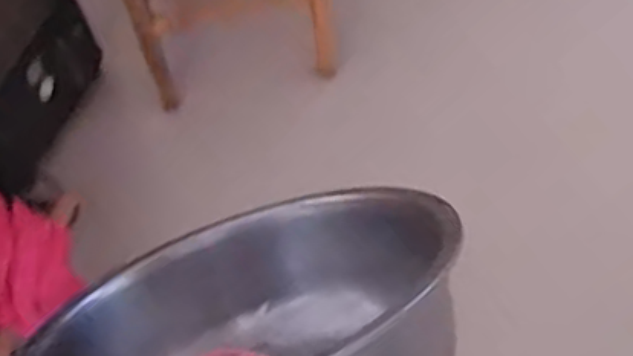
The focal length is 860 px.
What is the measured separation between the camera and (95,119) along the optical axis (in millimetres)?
1833

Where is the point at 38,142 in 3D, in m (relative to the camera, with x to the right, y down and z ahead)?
(-0.530, -0.067, 1.670)

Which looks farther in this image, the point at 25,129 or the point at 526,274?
the point at 526,274

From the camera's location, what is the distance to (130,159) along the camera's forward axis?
6.254 ft

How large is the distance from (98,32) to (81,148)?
27.9 cm

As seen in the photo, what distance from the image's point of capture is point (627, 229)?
1992mm

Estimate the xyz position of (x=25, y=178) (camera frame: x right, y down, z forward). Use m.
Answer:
(-0.561, 0.000, 1.684)

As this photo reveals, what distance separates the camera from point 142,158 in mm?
1910

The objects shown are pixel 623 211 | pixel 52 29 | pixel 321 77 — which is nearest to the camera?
pixel 52 29

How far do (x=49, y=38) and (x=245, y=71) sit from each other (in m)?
0.421

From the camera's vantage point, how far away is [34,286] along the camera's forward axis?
128.4 centimetres

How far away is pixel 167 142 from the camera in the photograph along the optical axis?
1.912 meters

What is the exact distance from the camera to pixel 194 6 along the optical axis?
1.747 meters

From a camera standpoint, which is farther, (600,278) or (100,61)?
(600,278)

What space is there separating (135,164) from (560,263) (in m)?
1.021

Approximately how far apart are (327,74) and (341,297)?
100.3 centimetres

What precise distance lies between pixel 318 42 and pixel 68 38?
1.629 feet

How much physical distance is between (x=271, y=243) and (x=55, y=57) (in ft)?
2.848

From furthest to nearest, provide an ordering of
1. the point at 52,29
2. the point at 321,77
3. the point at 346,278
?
1. the point at 321,77
2. the point at 52,29
3. the point at 346,278

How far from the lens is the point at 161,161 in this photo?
6.334ft

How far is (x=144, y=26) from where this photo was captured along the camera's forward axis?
1473 mm

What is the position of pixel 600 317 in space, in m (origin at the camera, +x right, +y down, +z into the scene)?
(0.624, 0.306, 1.857)
